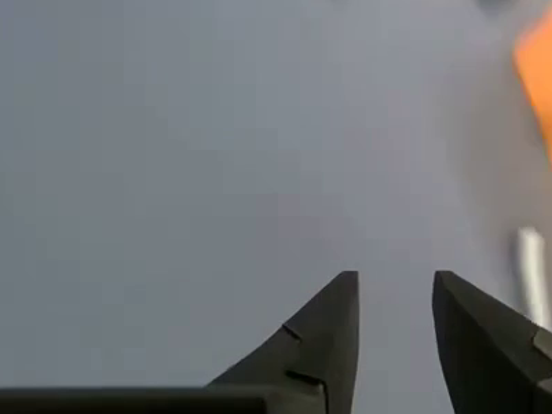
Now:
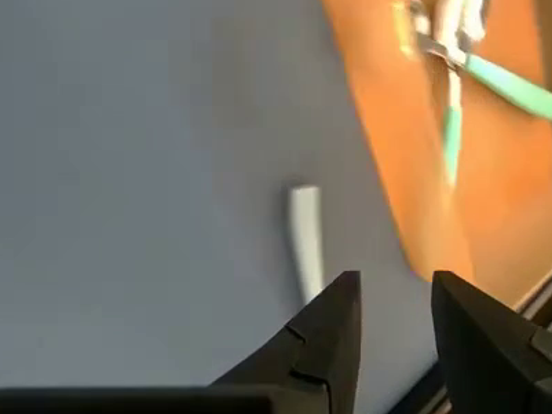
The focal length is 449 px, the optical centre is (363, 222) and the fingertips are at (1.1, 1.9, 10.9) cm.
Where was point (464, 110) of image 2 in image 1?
out of view
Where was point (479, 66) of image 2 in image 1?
out of view
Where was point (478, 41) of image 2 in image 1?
out of view
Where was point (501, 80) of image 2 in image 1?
out of view
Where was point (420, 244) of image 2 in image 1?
out of view
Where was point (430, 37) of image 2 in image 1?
out of view
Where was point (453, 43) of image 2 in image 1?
out of view
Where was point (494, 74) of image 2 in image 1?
out of view
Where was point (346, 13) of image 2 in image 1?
[545, 114]
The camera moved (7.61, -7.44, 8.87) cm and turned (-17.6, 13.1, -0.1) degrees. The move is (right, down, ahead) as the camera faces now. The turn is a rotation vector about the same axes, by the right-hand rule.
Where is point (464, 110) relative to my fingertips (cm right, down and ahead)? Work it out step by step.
In image 1: out of view, so can't triangulate
Depth by eye ≈ 30.3 cm
Right of the camera = (x - centre x) × depth / focal length = (464 - 363) × 30.3 / 449 = 6.8 cm
Down from the camera = (y - centre y) × depth / focal length = (110 - 222) × 30.3 / 449 = -7.6 cm
From the fingertips = (right, down, depth) - fingertips = (6.8, -7.6, 30.3) - (1.1, 1.9, 10.9) = (5.7, -9.5, 19.4) cm
Would the fingertips close on that exact spot? no
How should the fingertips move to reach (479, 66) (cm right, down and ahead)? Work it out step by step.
In image 1: out of view, so can't triangulate
Depth by eye ≈ 28.6 cm
Right of the camera = (x - centre x) × depth / focal length = (479 - 363) × 28.6 / 449 = 7.4 cm
Down from the camera = (y - centre y) × depth / focal length = (66 - 222) × 28.6 / 449 = -9.9 cm
From the fingertips = (right, down, depth) - fingertips = (7.4, -9.9, 28.6) - (1.1, 1.9, 10.9) = (6.3, -11.8, 17.7) cm
Would the fingertips close on that exact spot? no
